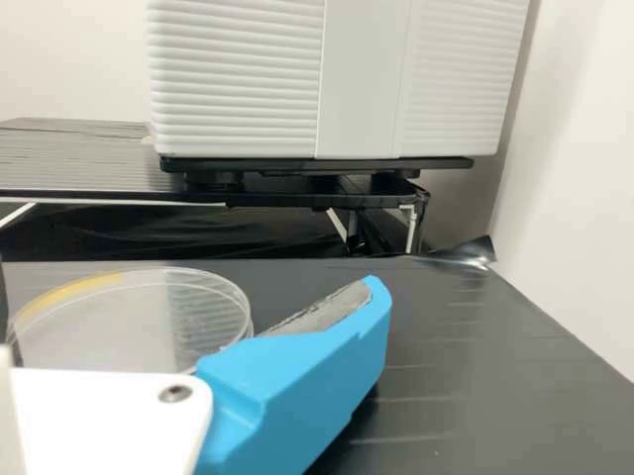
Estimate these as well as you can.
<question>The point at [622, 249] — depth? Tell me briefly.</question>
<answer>Roughly 32.4 cm from the viewpoint.</answer>
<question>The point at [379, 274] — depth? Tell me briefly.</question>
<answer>Roughly 24.6 cm from the viewpoint.</answer>
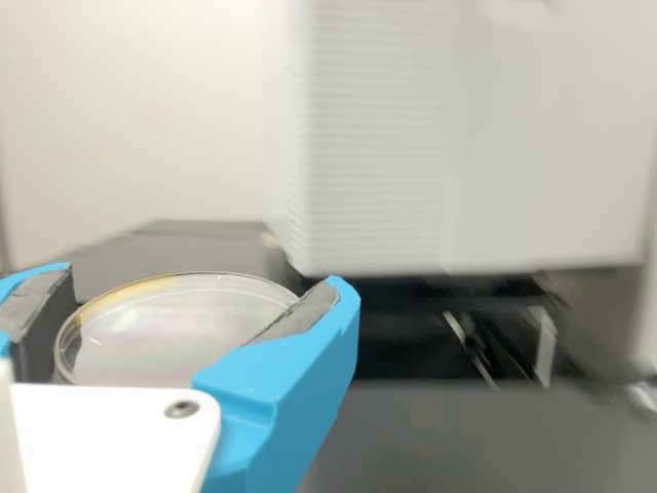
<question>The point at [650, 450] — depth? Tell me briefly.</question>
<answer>Roughly 21.3 cm from the viewpoint.</answer>
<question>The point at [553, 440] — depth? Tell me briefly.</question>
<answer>Roughly 22.3 cm from the viewpoint.</answer>
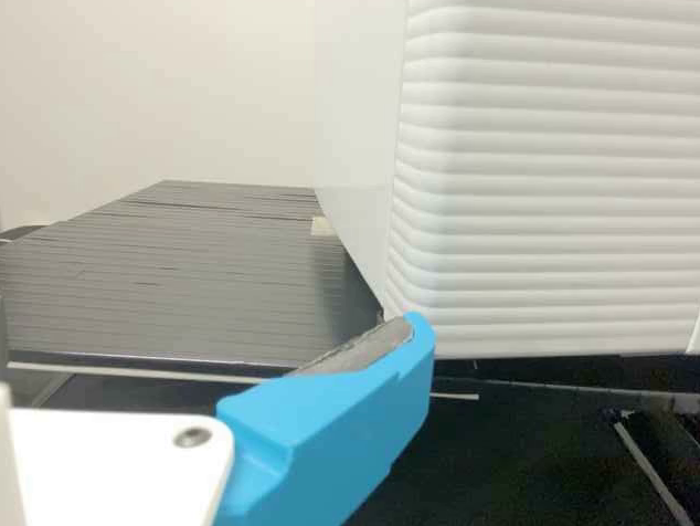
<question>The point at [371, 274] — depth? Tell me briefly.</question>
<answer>Roughly 28.0 cm from the viewpoint.</answer>
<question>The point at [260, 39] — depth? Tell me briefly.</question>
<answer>Roughly 87.0 cm from the viewpoint.</answer>
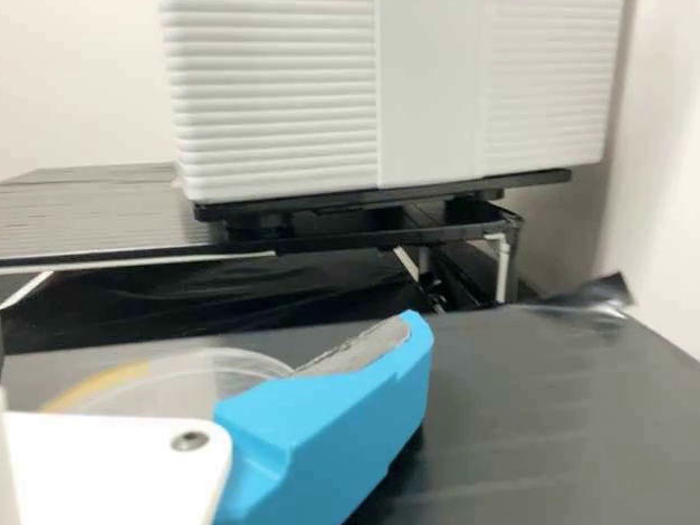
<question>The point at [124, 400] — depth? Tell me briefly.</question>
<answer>Roughly 17.9 cm from the viewpoint.</answer>
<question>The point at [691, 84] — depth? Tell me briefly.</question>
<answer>Roughly 32.6 cm from the viewpoint.</answer>
